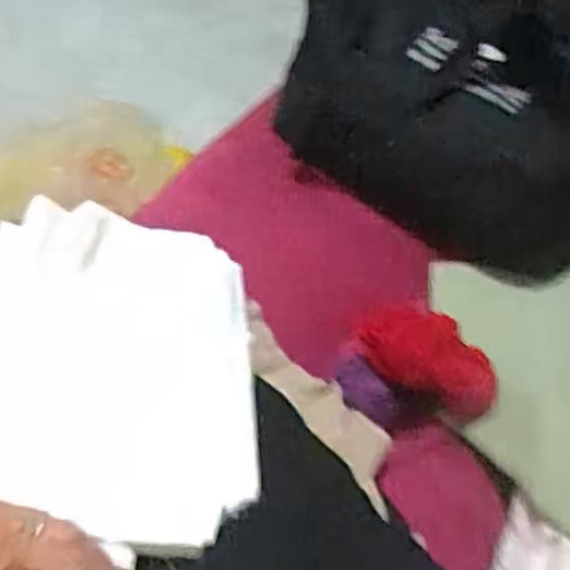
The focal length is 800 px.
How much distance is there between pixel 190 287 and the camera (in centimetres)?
63.7

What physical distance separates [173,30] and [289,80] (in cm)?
87.2

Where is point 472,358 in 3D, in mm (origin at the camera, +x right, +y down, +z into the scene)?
(155, 61, 654)

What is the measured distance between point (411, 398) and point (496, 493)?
0.10 metres

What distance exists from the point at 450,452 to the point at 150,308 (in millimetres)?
274

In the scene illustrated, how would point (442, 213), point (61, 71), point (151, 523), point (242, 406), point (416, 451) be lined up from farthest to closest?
point (61, 71) → point (442, 213) → point (416, 451) → point (242, 406) → point (151, 523)

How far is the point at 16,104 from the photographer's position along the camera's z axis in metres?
1.51

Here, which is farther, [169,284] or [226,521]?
[169,284]

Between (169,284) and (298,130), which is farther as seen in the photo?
(298,130)

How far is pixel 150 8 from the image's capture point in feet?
5.38

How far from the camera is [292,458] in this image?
1.994 ft

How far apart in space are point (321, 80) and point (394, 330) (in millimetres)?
284

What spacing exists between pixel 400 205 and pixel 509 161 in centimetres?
11.9

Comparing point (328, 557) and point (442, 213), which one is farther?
point (442, 213)

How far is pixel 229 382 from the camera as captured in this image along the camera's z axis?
2.001ft

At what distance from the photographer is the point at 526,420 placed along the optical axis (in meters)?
0.64

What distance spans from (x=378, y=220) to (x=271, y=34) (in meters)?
0.88

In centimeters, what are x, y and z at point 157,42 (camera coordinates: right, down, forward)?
(-25.0, -47.9, 157.2)

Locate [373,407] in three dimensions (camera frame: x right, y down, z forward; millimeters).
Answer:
(74, 101, 665)

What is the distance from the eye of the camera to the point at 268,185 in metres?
0.82

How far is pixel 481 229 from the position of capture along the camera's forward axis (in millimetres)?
774

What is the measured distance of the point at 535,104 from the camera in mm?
699

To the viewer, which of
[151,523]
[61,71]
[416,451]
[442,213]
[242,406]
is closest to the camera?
[151,523]
